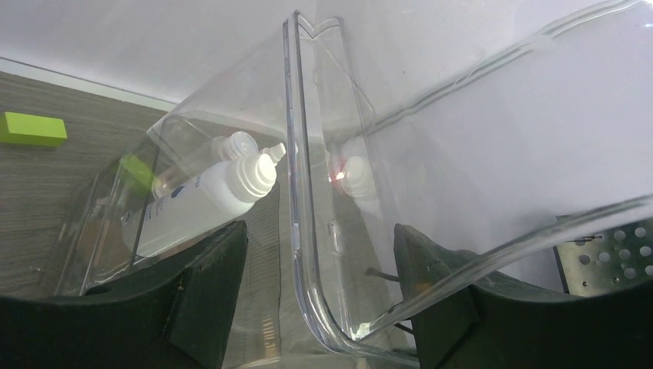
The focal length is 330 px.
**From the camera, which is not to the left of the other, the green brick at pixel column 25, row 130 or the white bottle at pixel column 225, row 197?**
the white bottle

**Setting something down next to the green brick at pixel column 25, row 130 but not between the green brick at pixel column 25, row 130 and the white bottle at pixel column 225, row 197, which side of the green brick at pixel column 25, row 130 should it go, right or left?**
left

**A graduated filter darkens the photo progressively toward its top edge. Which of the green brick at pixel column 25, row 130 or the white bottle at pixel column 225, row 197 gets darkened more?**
the green brick

